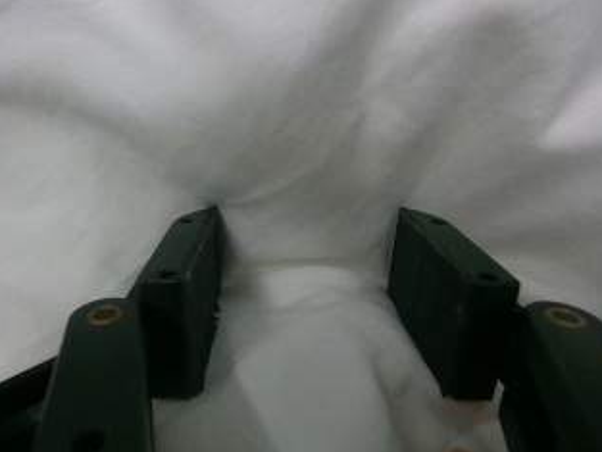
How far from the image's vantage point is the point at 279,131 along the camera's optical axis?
9.9 centimetres

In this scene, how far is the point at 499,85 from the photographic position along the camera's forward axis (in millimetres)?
98

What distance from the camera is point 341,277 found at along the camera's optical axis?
11.5cm

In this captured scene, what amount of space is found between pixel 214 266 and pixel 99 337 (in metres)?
0.04

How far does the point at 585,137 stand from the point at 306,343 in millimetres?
77

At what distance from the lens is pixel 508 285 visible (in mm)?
72

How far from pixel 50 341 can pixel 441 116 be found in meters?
0.11

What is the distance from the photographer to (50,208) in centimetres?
11.1

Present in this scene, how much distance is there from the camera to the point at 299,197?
10.8 centimetres

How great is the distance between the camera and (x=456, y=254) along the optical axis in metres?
0.08

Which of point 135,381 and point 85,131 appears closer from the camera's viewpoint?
point 135,381

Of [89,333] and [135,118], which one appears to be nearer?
[89,333]

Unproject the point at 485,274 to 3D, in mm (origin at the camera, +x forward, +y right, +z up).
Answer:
(75, 32, -8)

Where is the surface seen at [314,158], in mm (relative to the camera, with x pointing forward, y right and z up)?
(102, 3, 16)

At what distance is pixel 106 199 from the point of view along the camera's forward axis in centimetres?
11.2

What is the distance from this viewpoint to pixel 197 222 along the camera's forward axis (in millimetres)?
94

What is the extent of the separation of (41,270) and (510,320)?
112mm

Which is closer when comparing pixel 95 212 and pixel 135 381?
pixel 135 381

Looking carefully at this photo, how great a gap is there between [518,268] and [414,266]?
0.04 meters

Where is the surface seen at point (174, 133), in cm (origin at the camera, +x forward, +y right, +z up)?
(10.1, -3.2, 2.3)

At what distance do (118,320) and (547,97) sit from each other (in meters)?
0.10
